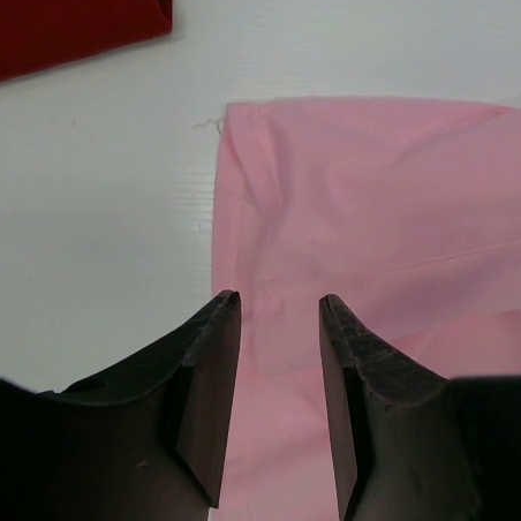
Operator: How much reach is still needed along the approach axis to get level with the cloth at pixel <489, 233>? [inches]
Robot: 3.1 in
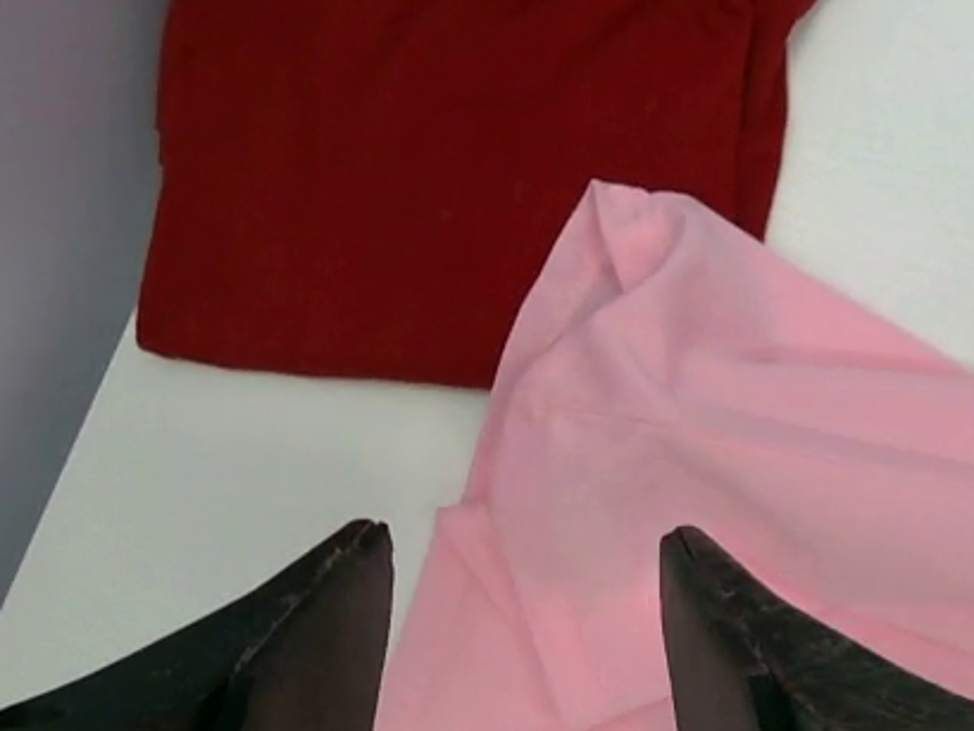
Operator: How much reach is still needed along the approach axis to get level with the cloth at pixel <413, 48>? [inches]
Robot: 10.1 in
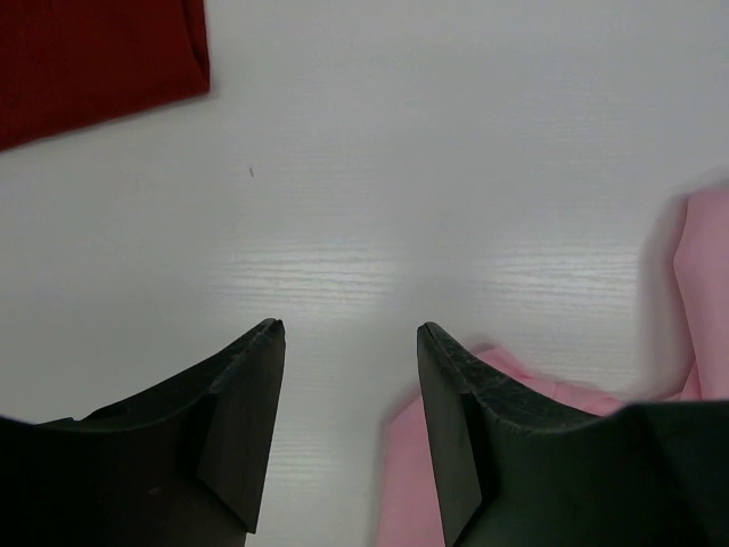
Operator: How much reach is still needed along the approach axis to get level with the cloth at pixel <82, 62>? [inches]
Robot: 8.4 in
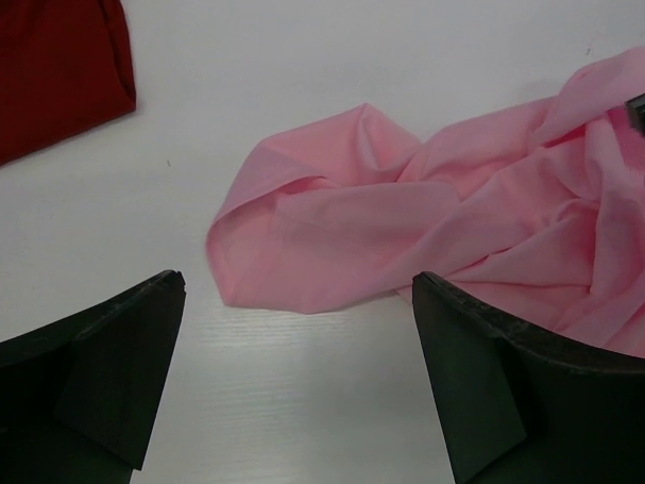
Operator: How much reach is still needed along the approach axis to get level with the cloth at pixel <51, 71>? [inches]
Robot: 10.6 in
